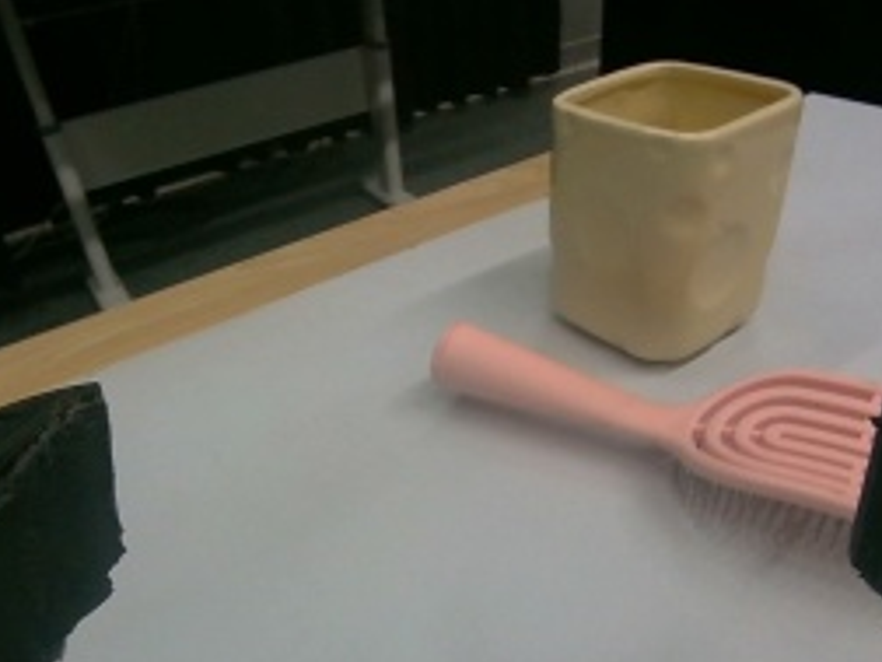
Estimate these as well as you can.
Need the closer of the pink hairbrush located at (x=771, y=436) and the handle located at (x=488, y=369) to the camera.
the pink hairbrush
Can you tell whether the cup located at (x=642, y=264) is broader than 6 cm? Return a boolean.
true
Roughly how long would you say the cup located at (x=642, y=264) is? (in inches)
~5.4 in
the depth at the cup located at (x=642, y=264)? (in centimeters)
~32.2 cm
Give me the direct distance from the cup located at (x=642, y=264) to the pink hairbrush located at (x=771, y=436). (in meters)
~0.093 m
